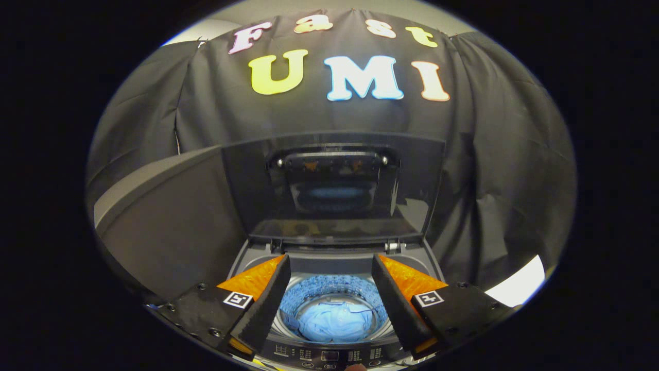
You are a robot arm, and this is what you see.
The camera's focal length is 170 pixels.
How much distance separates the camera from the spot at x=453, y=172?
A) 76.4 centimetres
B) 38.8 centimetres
A
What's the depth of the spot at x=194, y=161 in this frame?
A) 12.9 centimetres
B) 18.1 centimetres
B
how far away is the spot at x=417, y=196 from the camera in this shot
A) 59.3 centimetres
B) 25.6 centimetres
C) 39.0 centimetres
B
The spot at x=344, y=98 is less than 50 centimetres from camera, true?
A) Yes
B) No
B
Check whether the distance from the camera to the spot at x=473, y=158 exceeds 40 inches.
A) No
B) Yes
A
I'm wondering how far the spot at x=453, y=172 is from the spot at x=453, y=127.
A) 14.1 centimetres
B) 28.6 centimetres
B
